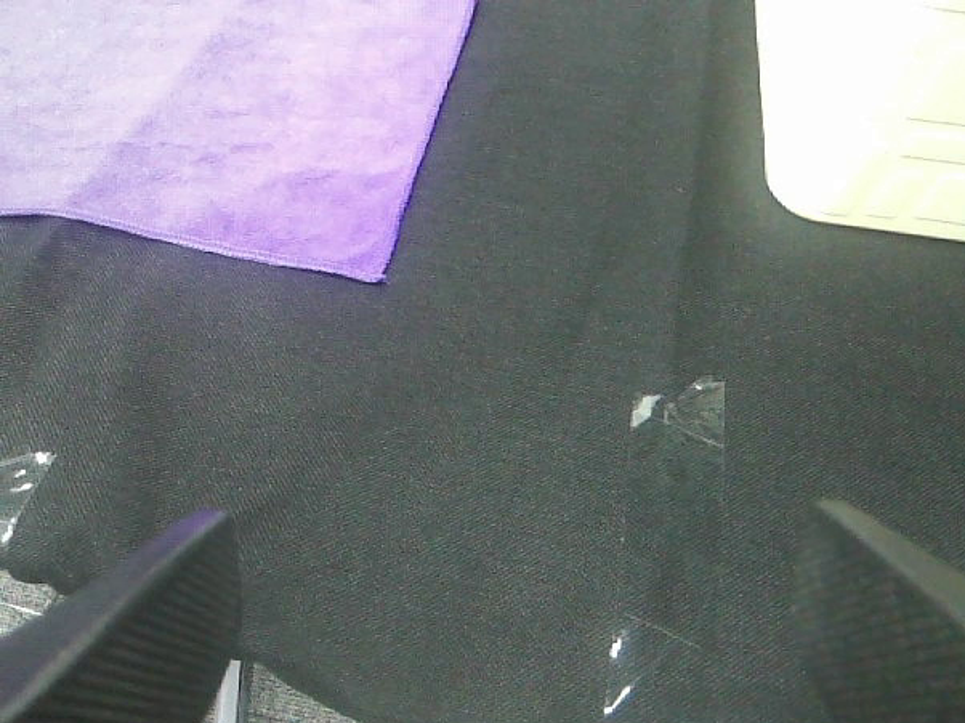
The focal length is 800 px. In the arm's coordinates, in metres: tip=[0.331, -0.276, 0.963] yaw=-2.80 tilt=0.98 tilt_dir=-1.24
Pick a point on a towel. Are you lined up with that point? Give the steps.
Towel: at (254, 129)
Going straight down, the gripper lands: below the picture
Gap right in the picture ≈ -0.144 m
Gap up in the picture ≈ 0.353 m
Picture right, in the arm's axes = (cos(yaw), sin(yaw)) = (cos(-2.80), sin(-2.80)) = (-0.942, -0.335)
Picture up, in the arm's axes = (-sin(yaw), cos(yaw)) = (0.335, -0.942)
Move = gap right · picture right + gap up · picture up = -0.144 · (-0.942, -0.335) + 0.353 · (0.335, -0.942) = (0.254, -0.284) m
Target = tip + move = (0.331, -0.276) + (0.254, -0.284) = (0.585, -0.560) m
Length of the move = √(0.254² + (-0.284)²) = 0.381 m
Lined up (within 0.02 m)? 0.381 ≥ 0.02, so no
